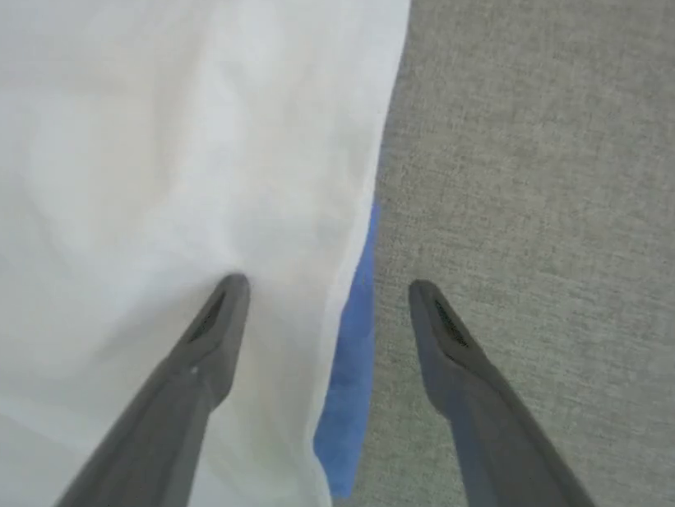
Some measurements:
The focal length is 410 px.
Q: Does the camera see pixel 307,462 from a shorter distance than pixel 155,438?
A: no
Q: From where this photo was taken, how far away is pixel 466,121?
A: 0.116 m or so.
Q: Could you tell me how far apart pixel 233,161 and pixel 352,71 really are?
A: About 0.042 m apart.
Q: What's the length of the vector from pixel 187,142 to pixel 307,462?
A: 0.095 m or so.
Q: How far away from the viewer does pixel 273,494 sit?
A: Roughly 0.116 m from the viewpoint.
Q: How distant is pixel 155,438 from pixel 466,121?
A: It comes to 0.108 m.
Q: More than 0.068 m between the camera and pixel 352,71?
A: yes
